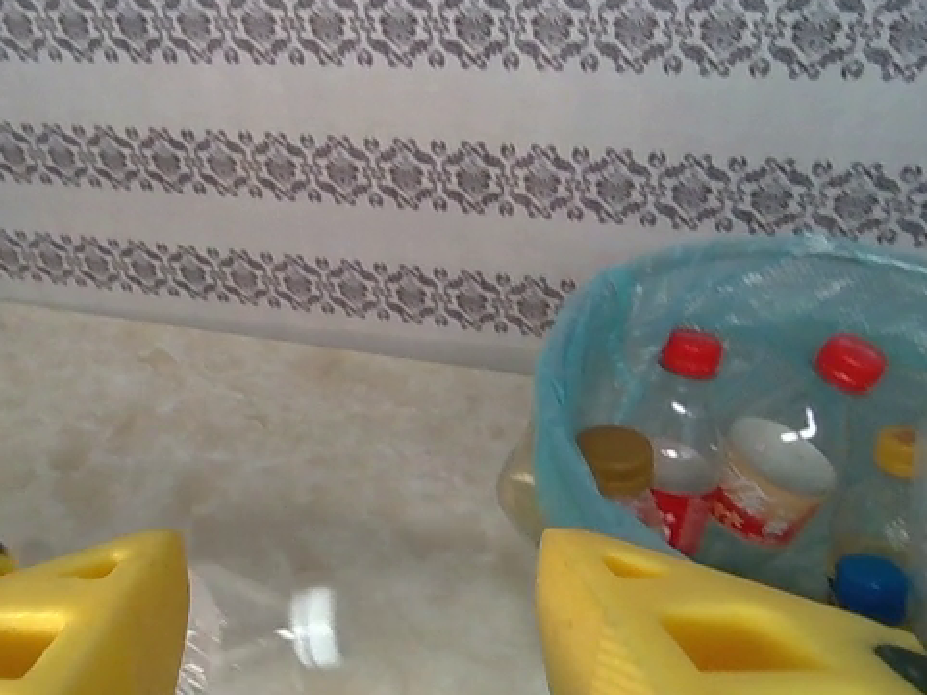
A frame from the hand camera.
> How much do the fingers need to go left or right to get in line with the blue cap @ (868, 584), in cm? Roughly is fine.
Right: 26 centimetres.
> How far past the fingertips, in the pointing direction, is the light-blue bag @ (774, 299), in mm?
~302 millimetres.
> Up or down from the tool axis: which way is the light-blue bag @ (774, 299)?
Down.
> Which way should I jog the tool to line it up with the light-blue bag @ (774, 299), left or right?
Right.
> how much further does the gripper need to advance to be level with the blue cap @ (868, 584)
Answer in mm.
~204 millimetres.
